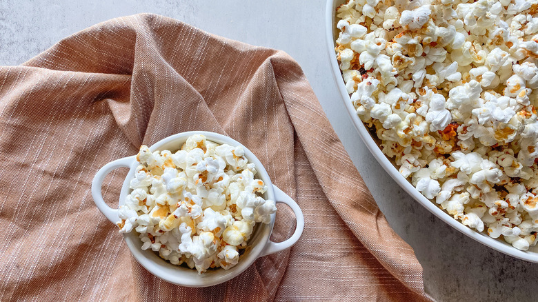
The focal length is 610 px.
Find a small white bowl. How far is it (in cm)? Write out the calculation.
Position in the image: (183, 272)
Edge pixels: (92, 195), (296, 240)
Apparent size = √((296 - 92)² + (240 - 195)²) = 209 px
Physical size ≈ 16.7 cm
Distance from the camera = focal length × physical size / apparent size = 610 × 16.7 / 209 = 48.7 cm
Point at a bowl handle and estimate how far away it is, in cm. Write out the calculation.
Position in the image: (298, 227)
Edge pixels: (279, 251), (291, 198)
Apparent size = √((291 - 279)² + (251 - 198)²) = 54 px
Physical size ≈ 4.4 cm
Distance from the camera = focal length × physical size / apparent size = 610 × 4.4 / 54 = 49.7 cm
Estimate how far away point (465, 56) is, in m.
0.492
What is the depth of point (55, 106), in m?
0.553
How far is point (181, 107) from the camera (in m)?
0.550
